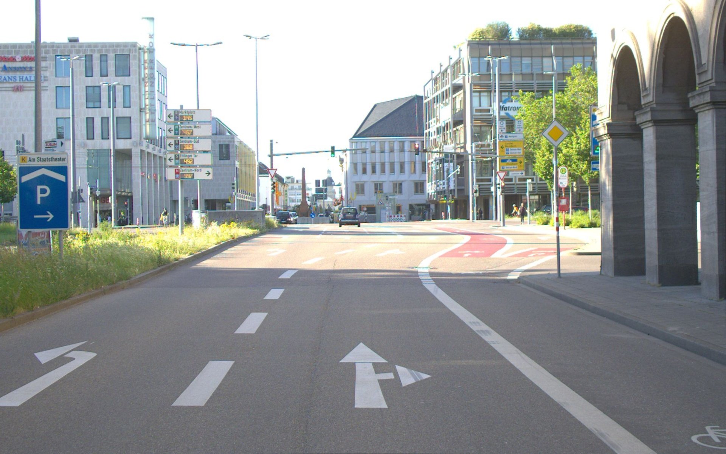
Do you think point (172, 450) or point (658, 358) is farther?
point (658, 358)

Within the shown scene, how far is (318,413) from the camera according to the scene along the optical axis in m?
9.75

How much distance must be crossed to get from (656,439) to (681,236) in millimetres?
14068

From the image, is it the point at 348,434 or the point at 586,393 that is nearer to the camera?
the point at 348,434

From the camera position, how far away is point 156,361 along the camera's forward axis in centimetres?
1297

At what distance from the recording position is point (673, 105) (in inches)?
879

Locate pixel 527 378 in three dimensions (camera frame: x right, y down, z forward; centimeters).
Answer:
(153, 142, 1184)

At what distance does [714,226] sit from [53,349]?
1035 cm

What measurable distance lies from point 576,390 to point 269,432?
338 centimetres

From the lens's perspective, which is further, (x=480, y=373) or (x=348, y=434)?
(x=480, y=373)

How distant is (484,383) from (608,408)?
1.67 meters

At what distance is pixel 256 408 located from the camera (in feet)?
32.4

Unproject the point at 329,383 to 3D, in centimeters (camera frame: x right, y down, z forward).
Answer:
(-27, 142, 1147)

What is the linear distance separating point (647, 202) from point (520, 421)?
17202 millimetres

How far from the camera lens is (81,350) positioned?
13.8 meters

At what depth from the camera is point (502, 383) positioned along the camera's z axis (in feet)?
37.8

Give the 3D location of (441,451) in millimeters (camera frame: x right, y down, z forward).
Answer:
(516, 1450, 8277)

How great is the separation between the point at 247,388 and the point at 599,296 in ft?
36.4

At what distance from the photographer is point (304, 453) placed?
823cm

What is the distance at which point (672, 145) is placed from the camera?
22.3m

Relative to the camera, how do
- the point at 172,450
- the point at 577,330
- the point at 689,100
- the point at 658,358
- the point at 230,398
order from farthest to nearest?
the point at 689,100 > the point at 577,330 > the point at 658,358 > the point at 230,398 > the point at 172,450

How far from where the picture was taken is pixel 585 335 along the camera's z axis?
15.8m

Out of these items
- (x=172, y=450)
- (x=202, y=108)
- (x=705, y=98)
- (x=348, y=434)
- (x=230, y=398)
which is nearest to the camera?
(x=172, y=450)
